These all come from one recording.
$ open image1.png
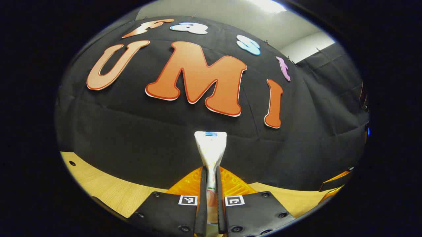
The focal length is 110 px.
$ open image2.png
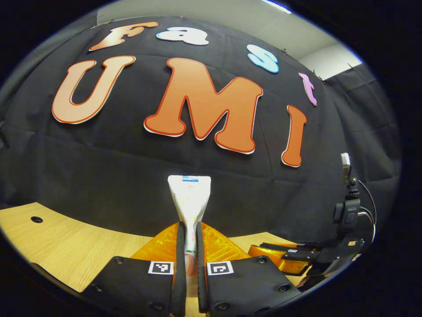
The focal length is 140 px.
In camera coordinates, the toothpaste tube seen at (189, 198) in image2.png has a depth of 0.136 metres.
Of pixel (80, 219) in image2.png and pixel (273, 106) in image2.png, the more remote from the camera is pixel (273, 106) in image2.png.
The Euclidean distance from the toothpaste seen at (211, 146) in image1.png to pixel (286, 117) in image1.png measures 0.730 metres.
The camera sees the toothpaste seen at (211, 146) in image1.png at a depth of 0.137 metres.
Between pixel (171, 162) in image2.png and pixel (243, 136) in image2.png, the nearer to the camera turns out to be pixel (171, 162) in image2.png.
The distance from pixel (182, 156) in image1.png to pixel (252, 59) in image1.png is 0.711 metres.
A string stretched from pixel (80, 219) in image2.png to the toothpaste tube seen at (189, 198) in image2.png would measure 0.499 metres.
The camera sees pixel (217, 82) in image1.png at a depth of 0.412 metres.
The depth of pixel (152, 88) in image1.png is 0.318 metres.
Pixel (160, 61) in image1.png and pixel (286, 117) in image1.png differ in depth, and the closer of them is pixel (160, 61) in image1.png.
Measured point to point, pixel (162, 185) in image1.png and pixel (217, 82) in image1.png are 0.551 metres apart.
